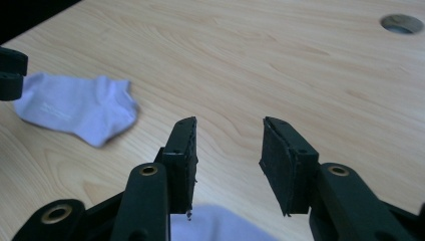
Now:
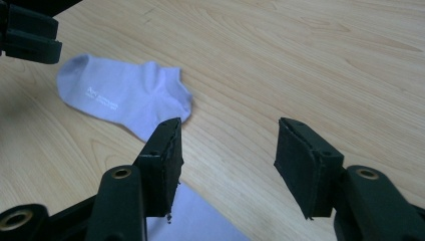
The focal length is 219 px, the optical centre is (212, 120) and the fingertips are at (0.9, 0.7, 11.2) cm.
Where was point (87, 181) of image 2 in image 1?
[41, 188]
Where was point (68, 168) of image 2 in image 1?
[22, 177]
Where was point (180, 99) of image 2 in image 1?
[126, 106]
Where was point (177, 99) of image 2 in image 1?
[124, 107]
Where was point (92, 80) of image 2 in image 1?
[47, 96]
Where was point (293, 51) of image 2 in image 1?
[228, 60]
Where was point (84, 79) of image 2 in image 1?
[39, 95]
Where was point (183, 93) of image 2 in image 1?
[129, 102]
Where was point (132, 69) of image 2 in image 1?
[86, 84]
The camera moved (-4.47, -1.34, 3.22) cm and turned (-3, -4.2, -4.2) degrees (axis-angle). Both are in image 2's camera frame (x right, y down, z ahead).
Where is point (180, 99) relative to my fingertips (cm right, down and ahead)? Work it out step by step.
In image 1: (126, 106)
Lens distortion: small
Without the rotation = (126, 106) rotated by (3, 4.2, 4.2) degrees = (145, 89)
Parallax in x = 145 - 180 = -35 px
Pixels from centre = 145 - 212 = -67 px
Depth = (focal length · move right - pixels from centre · move ahead) / parallax = (219 · (-4.47) - (-67) · 3.22) / (-35) = (-978.93 - (-215.74)) / (-35) = -763.19 / (-35) = 21.8 cm
Right of the camera = (x - centre x) · depth / focal length = (180 - 212) · 21.8 / 219 = -3.2 cm
Down from the camera = (y - centre y) · depth / focal length = (99 - 120) · 21.8 / 219 = -2.1 cm
From the fingertips = (right, down, depth) - fingertips = (-3.2, -2.1, 21.8) - (0.9, 0.7, 11.2) = (-4.1, -2.8, 10.6) cm
Is that point where the fingertips would close? no
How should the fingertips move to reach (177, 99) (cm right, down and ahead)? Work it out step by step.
In image 1: (124, 107)
Lens distortion: small
Without the rotation = (124, 107) rotated by (3, 4.2, 4.2) degrees = (143, 90)
Parallax in x = 143 - 177 = -34 px
Pixels from centre = 143 - 212 = -69 px
Depth = (focal length · move right - pixels from centre · move ahead) / parallax = (219 · (-4.47) - (-69) · 3.22) / (-34) = (-978.93 - (-222.18)) / (-34) = -756.75 / (-34) = 22.3 cm
Right of the camera = (x - centre x) · depth / focal length = (177 - 212) · 22.3 / 219 = -3.6 cm
Down from the camera = (y - centre y) · depth / focal length = (99 - 120) · 22.3 / 219 = -2.1 cm
From the fingertips = (right, down, depth) - fingertips = (-3.6, -2.1, 22.3) - (0.9, 0.7, 11.2) = (-4.5, -2.8, 11.1) cm
Is that point where the fingertips would close? no
